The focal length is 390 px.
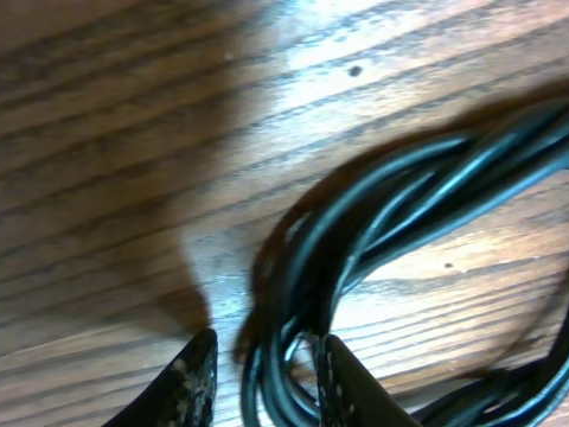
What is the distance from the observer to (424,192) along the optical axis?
8.9cm

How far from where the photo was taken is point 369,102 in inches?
3.16

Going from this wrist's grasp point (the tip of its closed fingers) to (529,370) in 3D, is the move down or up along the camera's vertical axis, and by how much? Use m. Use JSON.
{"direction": "down", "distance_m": 0.022}

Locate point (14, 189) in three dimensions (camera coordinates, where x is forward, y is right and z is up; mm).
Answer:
(71, -51, 5)

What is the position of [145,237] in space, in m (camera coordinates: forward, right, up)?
(0.082, -0.030, -0.005)

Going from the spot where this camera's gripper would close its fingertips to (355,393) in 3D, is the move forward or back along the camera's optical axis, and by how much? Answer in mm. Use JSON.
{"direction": "back", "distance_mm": 31}

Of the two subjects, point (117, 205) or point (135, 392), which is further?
point (135, 392)

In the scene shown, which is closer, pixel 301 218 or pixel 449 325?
pixel 301 218

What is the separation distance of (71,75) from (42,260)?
39 mm

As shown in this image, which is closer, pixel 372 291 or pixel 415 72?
pixel 415 72

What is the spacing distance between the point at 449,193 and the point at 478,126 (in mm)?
17

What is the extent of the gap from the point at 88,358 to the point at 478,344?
11.8 centimetres

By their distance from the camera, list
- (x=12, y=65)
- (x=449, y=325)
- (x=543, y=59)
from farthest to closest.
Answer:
(x=449, y=325), (x=543, y=59), (x=12, y=65)

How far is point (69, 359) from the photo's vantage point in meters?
0.092

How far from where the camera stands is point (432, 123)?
3.39 inches

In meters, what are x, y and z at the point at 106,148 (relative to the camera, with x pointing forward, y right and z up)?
(0.072, -0.034, 0.012)

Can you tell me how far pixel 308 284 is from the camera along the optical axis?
0.095 meters

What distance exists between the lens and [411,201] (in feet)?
0.297

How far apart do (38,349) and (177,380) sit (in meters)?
0.045

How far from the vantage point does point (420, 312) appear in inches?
4.47

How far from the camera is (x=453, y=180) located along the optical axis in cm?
8.8

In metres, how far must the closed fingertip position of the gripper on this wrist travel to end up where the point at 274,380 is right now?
0.012

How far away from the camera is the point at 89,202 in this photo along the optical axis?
0.076 meters

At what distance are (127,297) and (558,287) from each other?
0.423 ft

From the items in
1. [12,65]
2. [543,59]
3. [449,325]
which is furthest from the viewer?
[449,325]

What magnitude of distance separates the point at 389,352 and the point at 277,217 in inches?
2.46

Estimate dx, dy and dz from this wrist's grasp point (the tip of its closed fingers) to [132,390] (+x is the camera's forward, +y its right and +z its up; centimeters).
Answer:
(0.6, -3.7, -1.4)
